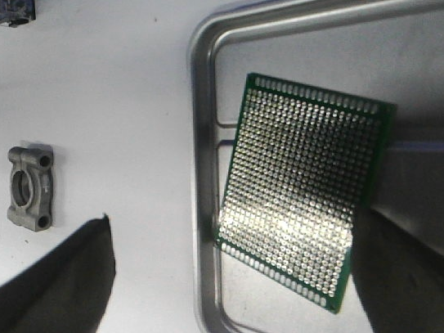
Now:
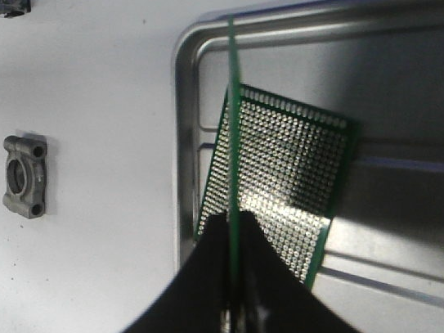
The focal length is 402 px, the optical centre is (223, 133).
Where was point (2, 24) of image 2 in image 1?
[6, 34]
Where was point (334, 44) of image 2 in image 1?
[360, 26]
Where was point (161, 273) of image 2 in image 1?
[179, 281]
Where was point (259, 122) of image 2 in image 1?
[282, 113]
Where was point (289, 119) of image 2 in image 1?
[315, 107]
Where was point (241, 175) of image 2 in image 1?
[264, 170]
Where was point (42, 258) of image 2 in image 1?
hidden
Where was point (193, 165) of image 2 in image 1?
[211, 164]
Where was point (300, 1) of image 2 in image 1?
out of view
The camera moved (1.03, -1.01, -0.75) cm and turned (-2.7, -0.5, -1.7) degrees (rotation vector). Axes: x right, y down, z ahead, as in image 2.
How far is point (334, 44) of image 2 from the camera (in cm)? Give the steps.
Same point in image 1: (360, 26)
Lens distortion: small
Corrected for the turn = (360, 26) rotated by (2.7, 0.5, 1.7) degrees = (369, 9)
Shift in x = 369 - 334 = 35 px
Pixels from centre = 369 - 223 = 146 px
Depth = (focal length · move right - pixels from centre · move ahead) / shift = (402 · 1.03 - 146 · (-0.75)) / 35 = (414.06 - (-109.5)) / 35 = 523.56 / 35 = 15.0 cm
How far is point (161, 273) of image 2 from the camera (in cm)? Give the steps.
Same point in image 1: (179, 281)
Lens distortion: small
Corrected for the turn = (179, 281) rotated by (2.7, 0.5, 1.7) degrees = (179, 258)
Shift in x = 179 - 161 = 18 px
Pixels from centre = 179 - 223 = -44 px
Depth = (focal length · move right - pixels from centre · move ahead) / shift = (402 · 1.03 - (-44) · (-0.75)) / 18 = (414.06 - 33) / 18 = 381.06 / 18 = 21.2 cm
